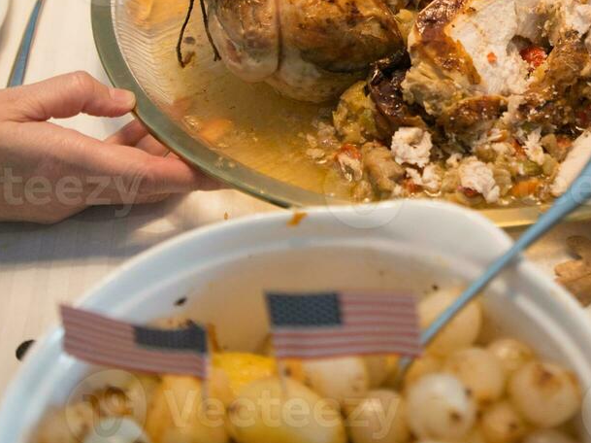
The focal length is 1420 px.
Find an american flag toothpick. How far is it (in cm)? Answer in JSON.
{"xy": [344, 323], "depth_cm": 49.5}
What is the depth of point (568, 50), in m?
0.716
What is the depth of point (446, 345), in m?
0.518
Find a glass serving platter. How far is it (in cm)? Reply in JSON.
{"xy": [280, 124], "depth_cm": 76.1}
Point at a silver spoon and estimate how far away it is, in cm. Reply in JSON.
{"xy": [580, 191], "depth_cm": 55.0}
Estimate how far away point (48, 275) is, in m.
0.699
